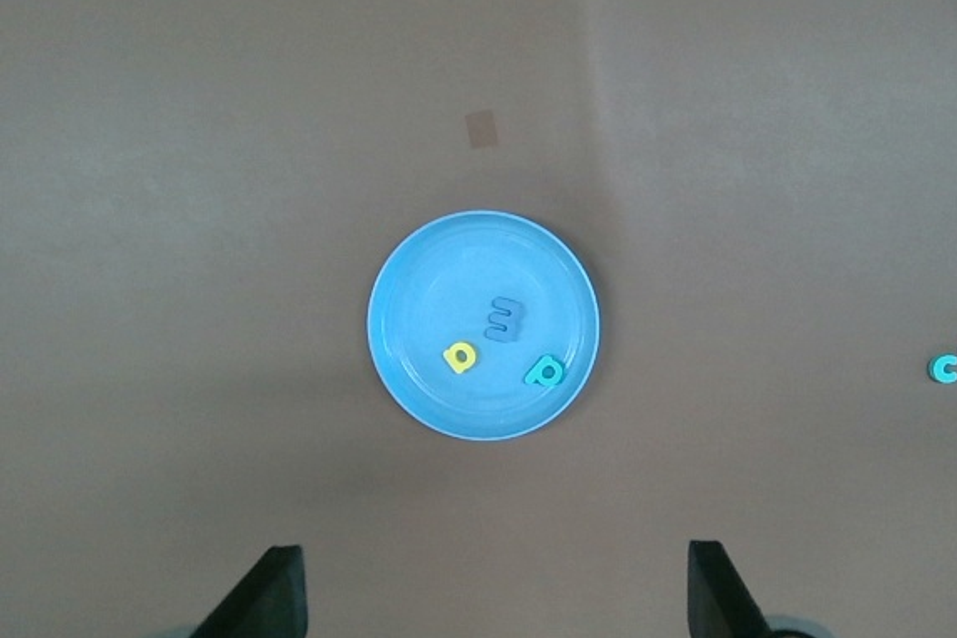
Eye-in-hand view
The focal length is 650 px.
- TCP centering move for the blue plate near <481, 307>: 4 centimetres to the left / 3 centimetres up.
- gripper advance needed to reach the blue plate near <481, 307>: 41 centimetres.
